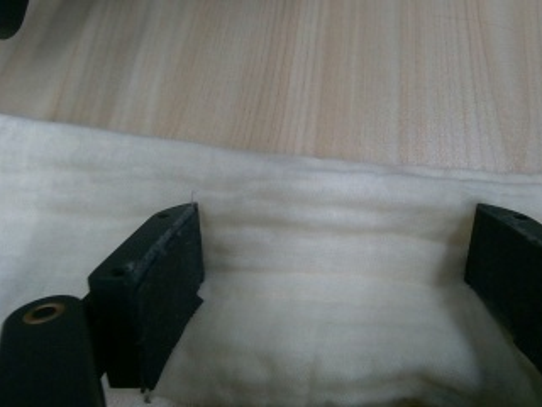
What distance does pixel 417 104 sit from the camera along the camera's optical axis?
12.5 cm

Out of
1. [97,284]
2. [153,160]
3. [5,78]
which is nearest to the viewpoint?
[97,284]

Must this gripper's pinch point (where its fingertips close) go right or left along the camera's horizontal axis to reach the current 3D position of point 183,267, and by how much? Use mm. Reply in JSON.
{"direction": "left", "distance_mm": 38}

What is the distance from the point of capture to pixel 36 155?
0.104 meters

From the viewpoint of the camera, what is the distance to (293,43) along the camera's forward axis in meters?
0.139

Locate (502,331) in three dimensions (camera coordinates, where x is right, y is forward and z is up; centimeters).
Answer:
(5.3, 7.9, -2.9)

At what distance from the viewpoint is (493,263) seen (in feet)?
0.256

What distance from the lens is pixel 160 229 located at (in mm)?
78

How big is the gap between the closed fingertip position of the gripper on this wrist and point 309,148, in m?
0.029

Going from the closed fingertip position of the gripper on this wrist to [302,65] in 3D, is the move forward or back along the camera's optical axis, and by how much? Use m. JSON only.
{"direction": "forward", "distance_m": 0.023}

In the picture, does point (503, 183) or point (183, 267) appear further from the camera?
point (503, 183)

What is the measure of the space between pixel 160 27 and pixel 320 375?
0.136 meters

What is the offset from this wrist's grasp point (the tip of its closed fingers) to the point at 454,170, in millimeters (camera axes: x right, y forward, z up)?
(40, 3, 18)

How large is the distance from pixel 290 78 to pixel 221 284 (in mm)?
80

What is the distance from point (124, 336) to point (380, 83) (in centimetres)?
11.2

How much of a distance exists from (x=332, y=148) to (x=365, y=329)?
6.1 cm

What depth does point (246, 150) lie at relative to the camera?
0.399 ft

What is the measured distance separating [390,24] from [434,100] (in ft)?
0.124

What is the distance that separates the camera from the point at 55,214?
0.100m

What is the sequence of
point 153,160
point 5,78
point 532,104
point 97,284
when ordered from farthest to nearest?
point 5,78, point 532,104, point 153,160, point 97,284

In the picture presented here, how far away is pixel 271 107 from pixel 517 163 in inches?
3.34

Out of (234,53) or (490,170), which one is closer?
(490,170)

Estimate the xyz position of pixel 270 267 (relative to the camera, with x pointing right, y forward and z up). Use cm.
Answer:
(0.0, 9.0, -1.6)

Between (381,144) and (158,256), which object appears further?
(381,144)

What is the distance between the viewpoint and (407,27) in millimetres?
138

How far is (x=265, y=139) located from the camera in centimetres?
12.5

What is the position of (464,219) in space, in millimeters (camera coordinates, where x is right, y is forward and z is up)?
(50, 90, -4)
